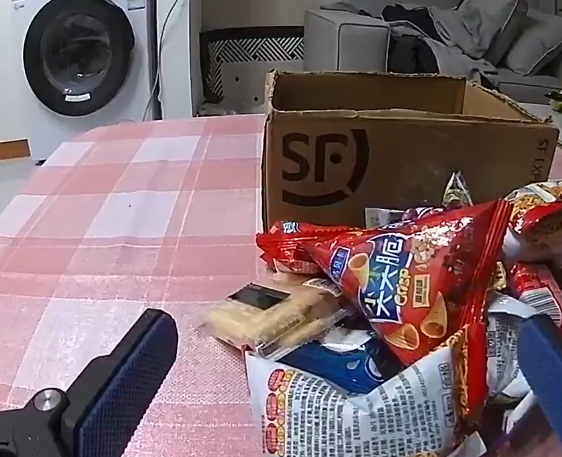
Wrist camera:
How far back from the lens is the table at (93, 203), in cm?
42.9 cm.
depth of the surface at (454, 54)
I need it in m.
1.585 m.
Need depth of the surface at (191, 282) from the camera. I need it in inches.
12.5 in.
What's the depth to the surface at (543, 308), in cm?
23.7 cm.
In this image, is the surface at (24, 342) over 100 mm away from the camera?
Yes.
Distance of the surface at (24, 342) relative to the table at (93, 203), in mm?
203 mm.
